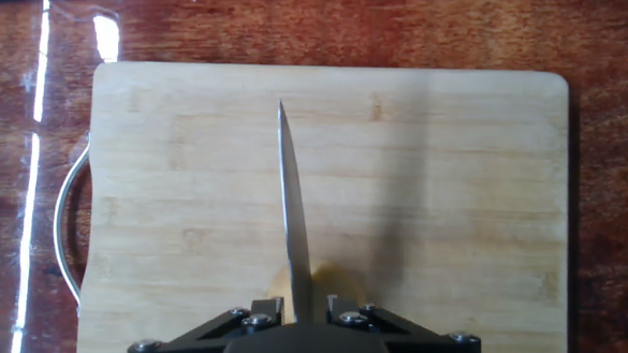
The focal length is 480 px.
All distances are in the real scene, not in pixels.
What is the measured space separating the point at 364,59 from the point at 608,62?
0.577 ft

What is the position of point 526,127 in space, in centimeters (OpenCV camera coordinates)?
(14.6, -3.4, 33.4)

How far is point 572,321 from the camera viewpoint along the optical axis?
0.34 meters

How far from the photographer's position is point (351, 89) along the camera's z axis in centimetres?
34.1

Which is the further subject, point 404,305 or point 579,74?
point 579,74

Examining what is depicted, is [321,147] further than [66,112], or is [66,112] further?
[66,112]

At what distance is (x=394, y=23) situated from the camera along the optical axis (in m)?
0.36

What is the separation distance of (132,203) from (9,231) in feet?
0.34

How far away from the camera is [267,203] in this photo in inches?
13.35

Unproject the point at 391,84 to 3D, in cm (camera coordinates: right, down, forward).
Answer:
(5.4, -6.5, 34.0)

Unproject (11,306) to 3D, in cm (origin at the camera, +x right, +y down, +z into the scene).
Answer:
(-22.3, 9.6, 36.0)

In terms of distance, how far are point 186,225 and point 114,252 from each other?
0.176 feet

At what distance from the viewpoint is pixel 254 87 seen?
0.34 meters

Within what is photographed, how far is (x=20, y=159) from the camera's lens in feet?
1.20

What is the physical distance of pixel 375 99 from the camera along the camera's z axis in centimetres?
34.0

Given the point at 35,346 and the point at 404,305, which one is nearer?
the point at 404,305

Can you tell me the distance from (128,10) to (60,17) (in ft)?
0.17

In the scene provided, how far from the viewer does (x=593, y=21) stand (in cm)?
35.5

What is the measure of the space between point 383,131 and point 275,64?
97 mm

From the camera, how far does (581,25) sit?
35.5cm

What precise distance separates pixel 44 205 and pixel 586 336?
402 mm
